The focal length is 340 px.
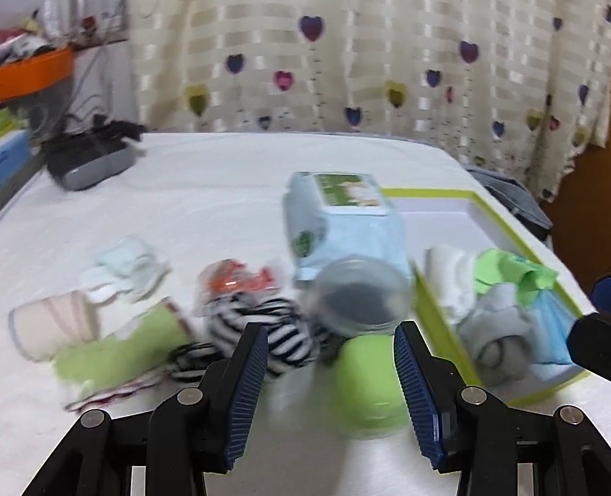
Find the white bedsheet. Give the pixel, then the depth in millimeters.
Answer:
[197, 210], 392 millimeters

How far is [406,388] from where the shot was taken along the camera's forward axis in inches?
3.82

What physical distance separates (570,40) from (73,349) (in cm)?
120.0

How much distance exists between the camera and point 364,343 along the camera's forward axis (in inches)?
7.44

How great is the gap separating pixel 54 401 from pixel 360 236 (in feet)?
0.92

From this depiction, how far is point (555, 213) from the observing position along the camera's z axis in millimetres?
937

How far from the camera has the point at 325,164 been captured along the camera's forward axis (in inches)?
20.09

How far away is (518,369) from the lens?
0.630 ft

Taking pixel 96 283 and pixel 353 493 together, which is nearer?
pixel 353 493

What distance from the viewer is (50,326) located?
197 mm

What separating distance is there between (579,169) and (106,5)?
4.824ft

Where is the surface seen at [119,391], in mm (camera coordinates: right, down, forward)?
(-128, 97, 192)

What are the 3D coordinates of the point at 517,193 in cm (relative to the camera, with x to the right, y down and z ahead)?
(53.2, -13.7, 73.4)

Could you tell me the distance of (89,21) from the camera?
598mm

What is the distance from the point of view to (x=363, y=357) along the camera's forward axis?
18.2cm

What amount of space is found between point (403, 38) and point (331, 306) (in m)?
0.73

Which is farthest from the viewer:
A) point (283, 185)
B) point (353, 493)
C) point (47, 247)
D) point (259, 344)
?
point (283, 185)

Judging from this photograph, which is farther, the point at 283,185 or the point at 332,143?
the point at 332,143
